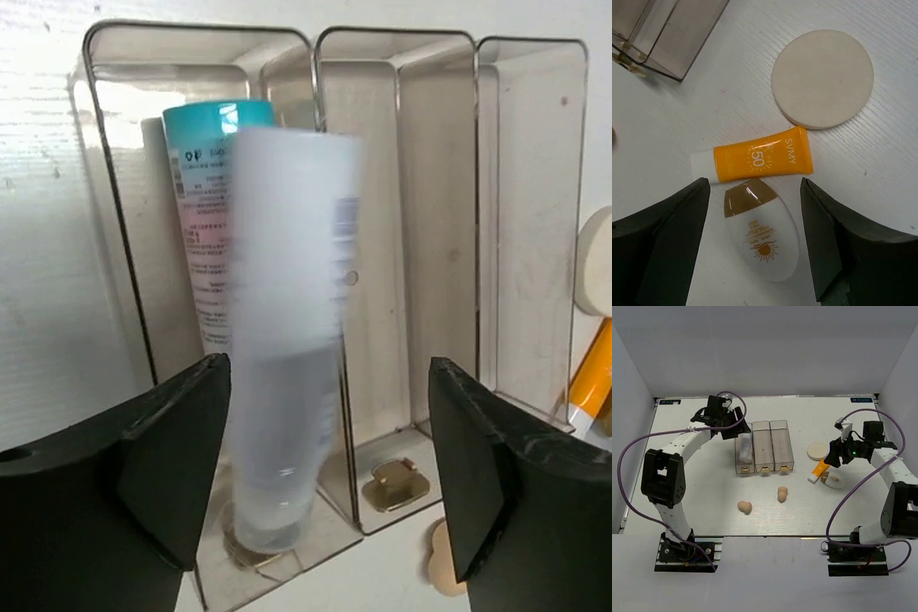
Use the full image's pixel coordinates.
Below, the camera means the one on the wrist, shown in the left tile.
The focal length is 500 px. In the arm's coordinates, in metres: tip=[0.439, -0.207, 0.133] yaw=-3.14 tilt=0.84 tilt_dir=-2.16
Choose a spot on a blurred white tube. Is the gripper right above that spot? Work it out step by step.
Blurred white tube: pixel (284, 320)
Spot straight below the gripper: (271, 335)
Offset right in the picture ~ 0.005 m
Offset up in the picture ~ 0.005 m
Picture right, in the arm's axes = (cos(yaw), sin(yaw)) = (cos(-3.14), sin(-3.14)) = (-1.000, -0.002)
Picture up, in the arm's axes = (-sin(yaw), cos(yaw)) = (0.002, -1.000)
Move = offset right * picture right + offset up * picture up = 0.005 * (-1.000, -0.002) + 0.005 * (0.002, -1.000) = (-0.005, -0.005) m
Target = tip + move = (0.439, -0.207) + (-0.005, -0.005) = (0.434, -0.212) m
Length of the move = sqrt((-0.005)**2 + (-0.005)**2) = 0.007 m
Lined up (within 0.02 m)? 0.007 < 0.02, so yes
